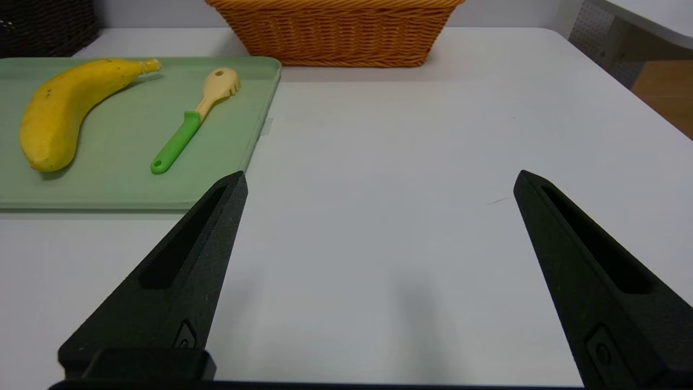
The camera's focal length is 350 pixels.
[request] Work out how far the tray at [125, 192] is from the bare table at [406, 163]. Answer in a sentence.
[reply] They're about 9.0 in apart.
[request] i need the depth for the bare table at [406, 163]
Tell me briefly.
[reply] Approximately 11.9 in.
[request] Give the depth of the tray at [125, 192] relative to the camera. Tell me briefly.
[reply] Roughly 10.8 in from the viewpoint.
